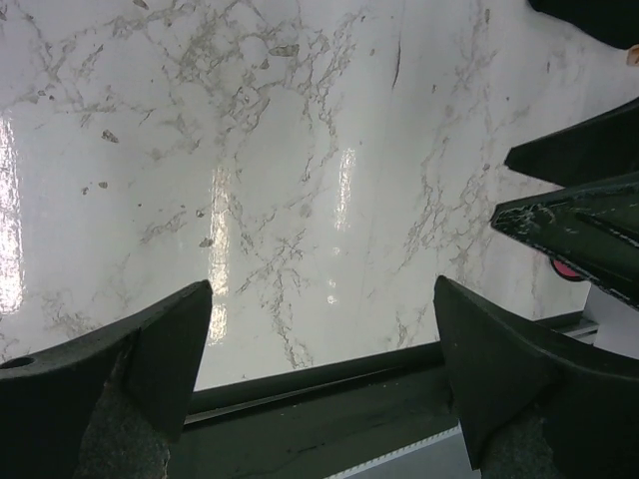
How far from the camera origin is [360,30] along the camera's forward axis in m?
0.340

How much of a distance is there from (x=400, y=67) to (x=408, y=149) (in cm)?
7.9

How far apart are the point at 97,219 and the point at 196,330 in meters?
0.193

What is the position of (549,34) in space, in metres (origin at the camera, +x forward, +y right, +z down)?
(0.464, 0.269, -0.248)

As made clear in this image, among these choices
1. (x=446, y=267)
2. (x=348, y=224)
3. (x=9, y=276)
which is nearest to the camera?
(x=9, y=276)

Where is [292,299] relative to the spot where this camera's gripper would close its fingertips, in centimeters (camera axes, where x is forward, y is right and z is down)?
(23.0, -3.0, 3.8)

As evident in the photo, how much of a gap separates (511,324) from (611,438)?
0.132 feet

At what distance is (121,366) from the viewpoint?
8.5cm

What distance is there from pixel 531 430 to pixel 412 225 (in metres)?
0.362

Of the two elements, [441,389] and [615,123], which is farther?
[441,389]

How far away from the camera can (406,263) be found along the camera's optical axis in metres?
0.444

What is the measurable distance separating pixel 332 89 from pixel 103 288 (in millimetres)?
247

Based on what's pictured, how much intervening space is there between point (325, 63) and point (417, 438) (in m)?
0.491

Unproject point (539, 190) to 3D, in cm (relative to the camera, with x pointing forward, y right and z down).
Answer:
(53.8, 29.7, -7.1)

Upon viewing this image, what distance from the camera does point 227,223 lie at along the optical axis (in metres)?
0.326

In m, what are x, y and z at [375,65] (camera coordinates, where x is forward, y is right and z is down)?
(0.357, 0.046, -0.161)

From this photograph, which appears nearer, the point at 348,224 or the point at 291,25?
the point at 291,25

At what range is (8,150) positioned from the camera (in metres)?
0.242

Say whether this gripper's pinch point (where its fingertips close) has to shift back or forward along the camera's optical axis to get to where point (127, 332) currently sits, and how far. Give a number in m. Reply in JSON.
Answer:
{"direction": "back", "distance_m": 0.058}

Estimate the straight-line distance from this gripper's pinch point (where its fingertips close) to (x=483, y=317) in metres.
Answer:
0.063

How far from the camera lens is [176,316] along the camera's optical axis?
4.51 inches

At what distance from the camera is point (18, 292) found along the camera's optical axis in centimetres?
26.4

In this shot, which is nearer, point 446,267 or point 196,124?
point 196,124

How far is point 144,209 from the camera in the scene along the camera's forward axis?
0.952 feet

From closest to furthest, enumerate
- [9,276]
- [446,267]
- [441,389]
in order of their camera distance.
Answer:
[9,276], [446,267], [441,389]

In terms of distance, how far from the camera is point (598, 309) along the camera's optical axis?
754mm

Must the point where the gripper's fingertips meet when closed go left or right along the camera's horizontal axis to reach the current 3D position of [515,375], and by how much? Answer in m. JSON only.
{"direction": "right", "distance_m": 0.044}
